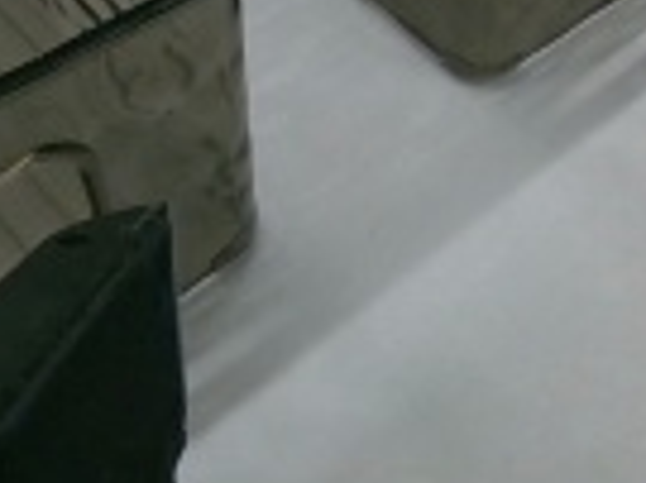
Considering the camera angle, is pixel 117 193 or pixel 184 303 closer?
pixel 117 193

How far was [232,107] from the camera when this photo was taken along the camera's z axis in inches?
6.95

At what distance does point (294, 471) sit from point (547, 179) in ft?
0.276

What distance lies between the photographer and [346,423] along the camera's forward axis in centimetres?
19.4

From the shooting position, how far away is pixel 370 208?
0.723ft

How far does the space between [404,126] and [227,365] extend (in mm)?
69

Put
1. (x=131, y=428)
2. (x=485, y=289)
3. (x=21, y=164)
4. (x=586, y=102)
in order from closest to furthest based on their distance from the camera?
1. (x=131, y=428)
2. (x=21, y=164)
3. (x=485, y=289)
4. (x=586, y=102)

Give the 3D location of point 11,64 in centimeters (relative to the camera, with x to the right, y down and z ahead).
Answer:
(-6.8, -4.0, 24.0)

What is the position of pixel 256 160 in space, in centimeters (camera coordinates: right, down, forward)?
(-1.4, -1.8, 22.8)

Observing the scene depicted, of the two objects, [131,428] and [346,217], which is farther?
[346,217]

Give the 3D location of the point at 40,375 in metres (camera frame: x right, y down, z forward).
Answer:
(-0.018, 0.009, 0.072)

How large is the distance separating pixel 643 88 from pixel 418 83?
0.176ft

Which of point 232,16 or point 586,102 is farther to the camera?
point 586,102

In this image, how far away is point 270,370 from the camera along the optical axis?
0.201 m

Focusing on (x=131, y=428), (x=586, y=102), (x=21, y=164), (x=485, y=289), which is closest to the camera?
(x=131, y=428)

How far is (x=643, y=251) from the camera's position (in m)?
0.213

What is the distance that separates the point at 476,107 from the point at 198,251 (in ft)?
0.247

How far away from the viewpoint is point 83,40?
14.4cm

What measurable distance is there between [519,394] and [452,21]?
0.281 ft

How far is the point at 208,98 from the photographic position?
0.169 meters

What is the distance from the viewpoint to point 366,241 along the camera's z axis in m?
0.216

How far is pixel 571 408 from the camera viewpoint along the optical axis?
0.194 metres
